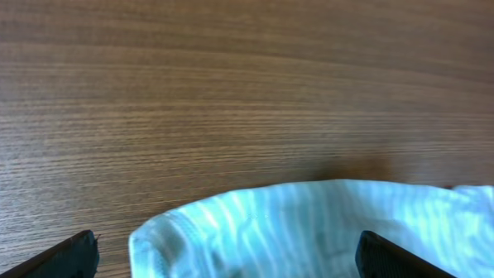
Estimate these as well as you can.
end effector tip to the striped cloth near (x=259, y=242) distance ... 0.088m
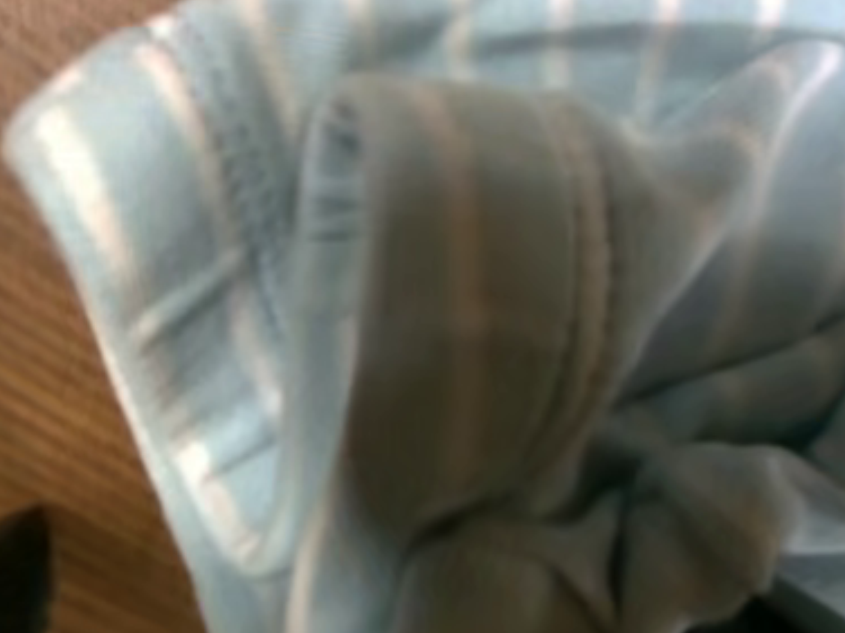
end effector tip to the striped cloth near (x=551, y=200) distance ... 0.052m
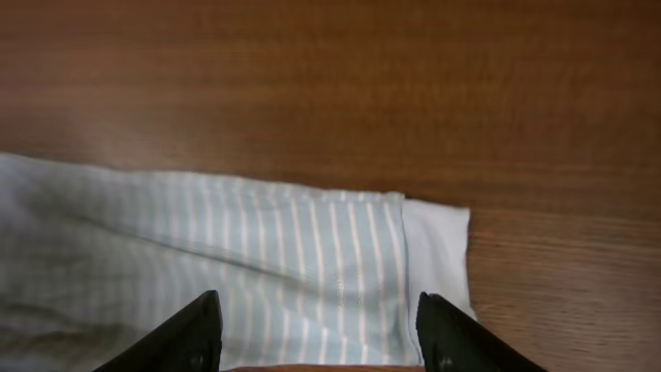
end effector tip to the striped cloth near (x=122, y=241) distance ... 0.141m
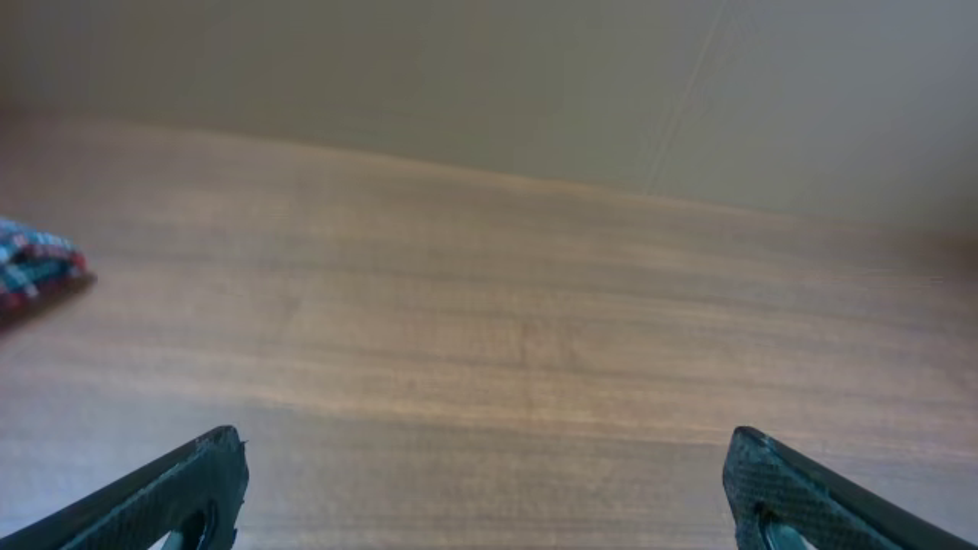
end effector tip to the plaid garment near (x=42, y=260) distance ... 0.356m
